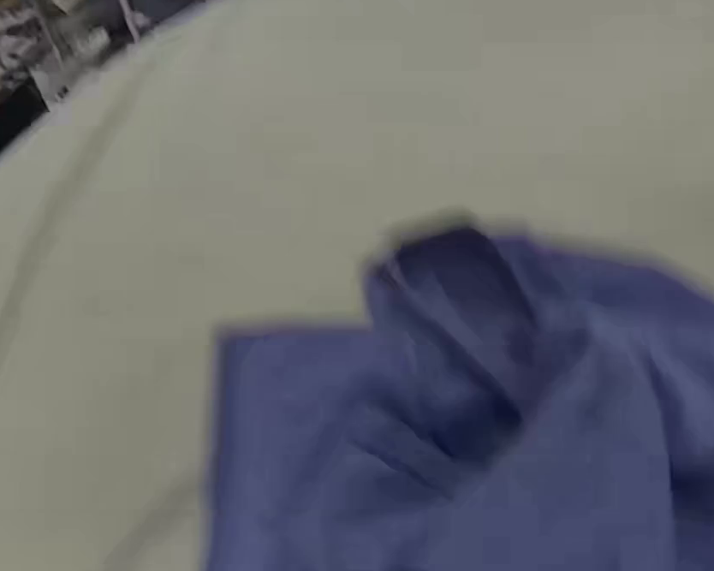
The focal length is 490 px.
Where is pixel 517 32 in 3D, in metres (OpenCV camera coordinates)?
(0.100, -0.192, 0.325)

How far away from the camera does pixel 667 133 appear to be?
0.229m

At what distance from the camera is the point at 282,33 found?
39.5cm

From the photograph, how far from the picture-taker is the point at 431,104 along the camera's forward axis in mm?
279

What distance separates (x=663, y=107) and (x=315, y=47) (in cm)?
25.1

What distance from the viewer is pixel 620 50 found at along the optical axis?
295mm

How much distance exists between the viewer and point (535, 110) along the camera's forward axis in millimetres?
257

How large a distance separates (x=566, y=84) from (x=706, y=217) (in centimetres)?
12.8

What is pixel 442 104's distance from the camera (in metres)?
0.277

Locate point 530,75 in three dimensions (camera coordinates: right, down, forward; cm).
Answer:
(9.7, -13.7, 28.2)

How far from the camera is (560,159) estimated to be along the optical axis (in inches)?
9.04

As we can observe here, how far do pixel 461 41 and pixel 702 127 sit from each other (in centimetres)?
17.5

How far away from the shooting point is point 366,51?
0.338 metres

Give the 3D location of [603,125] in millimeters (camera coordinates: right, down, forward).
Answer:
(127, -95, 240)

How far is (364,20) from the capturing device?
14.90 inches
